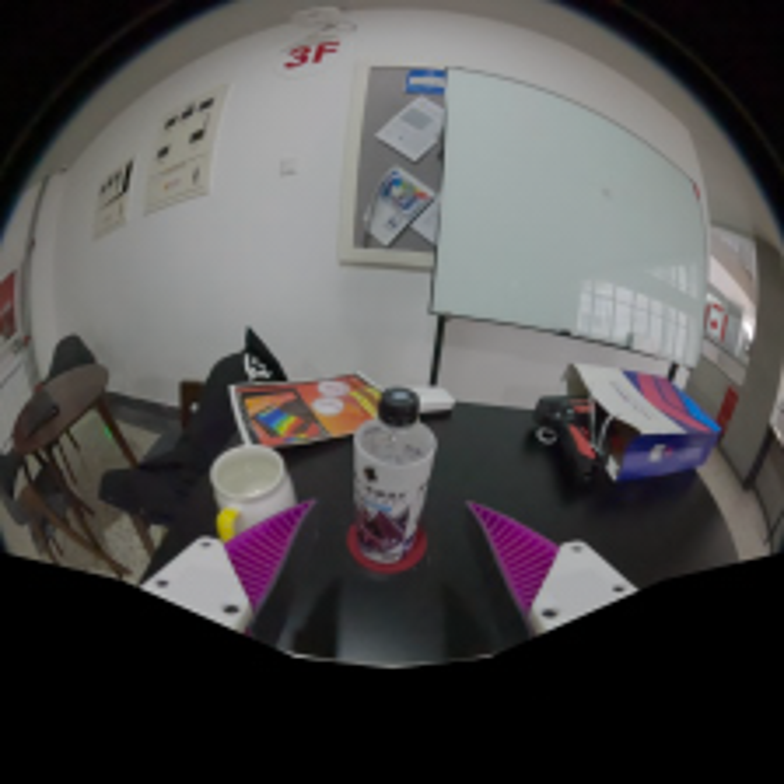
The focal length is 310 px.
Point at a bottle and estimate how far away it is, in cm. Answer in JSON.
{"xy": [393, 453], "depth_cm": 23.1}
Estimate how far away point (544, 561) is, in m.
0.092
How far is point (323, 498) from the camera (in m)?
0.370
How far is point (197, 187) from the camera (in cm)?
100.8
